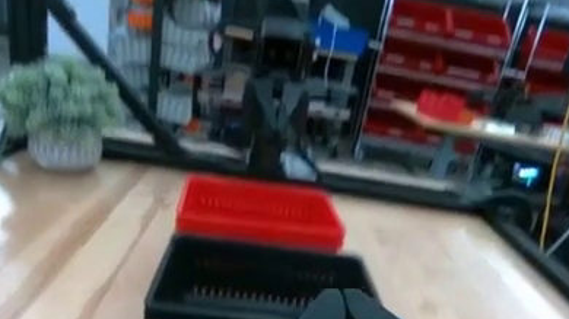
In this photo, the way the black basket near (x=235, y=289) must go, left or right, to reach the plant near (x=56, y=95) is left.
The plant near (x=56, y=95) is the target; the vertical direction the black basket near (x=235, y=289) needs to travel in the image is up.
